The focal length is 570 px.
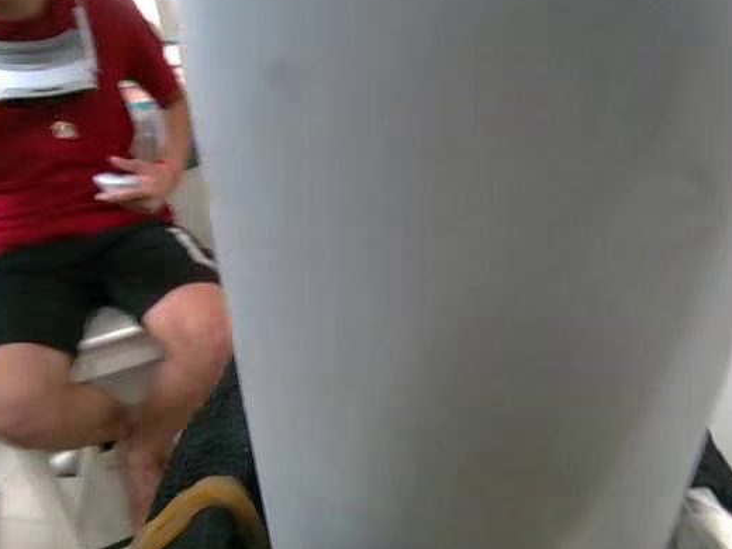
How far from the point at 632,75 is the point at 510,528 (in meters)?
0.05

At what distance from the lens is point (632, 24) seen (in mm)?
44

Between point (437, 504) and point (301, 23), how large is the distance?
0.163 feet

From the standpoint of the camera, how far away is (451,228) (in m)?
0.05

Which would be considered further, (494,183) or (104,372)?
(104,372)

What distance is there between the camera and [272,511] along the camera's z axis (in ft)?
0.23

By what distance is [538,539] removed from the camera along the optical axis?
6.3cm

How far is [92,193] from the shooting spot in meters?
1.02

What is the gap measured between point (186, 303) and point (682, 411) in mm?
928

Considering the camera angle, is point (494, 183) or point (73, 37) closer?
point (494, 183)

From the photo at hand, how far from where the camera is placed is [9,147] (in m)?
0.95

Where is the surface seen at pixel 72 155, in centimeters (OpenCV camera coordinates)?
(-51.1, -20.7, 99.2)

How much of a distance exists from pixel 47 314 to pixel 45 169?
255mm

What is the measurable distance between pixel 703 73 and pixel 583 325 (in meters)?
0.02

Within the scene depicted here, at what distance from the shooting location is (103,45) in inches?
38.43

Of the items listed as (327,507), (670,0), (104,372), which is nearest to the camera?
(670,0)

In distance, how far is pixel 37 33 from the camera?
36.35 inches

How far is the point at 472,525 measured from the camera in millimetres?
62

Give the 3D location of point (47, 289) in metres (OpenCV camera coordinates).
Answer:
(-0.538, 0.025, 0.957)

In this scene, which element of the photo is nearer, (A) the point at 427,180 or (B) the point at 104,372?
(A) the point at 427,180

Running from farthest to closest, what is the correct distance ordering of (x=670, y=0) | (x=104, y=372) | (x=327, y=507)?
1. (x=104, y=372)
2. (x=327, y=507)
3. (x=670, y=0)

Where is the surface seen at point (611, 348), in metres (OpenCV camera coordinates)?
(0.024, 0.007, 0.055)
